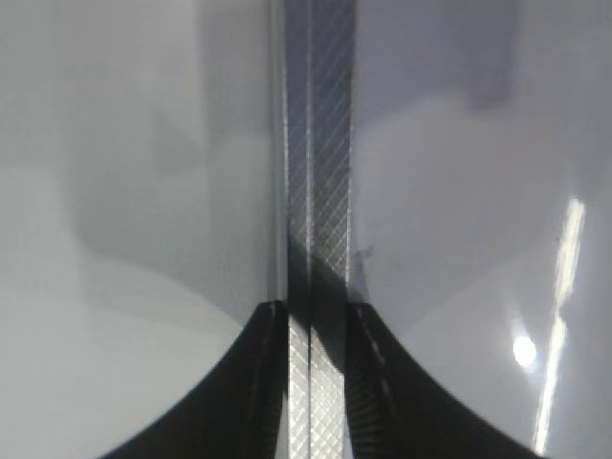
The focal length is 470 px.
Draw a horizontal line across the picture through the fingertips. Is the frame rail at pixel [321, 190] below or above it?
above
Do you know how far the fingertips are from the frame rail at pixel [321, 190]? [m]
0.038 m
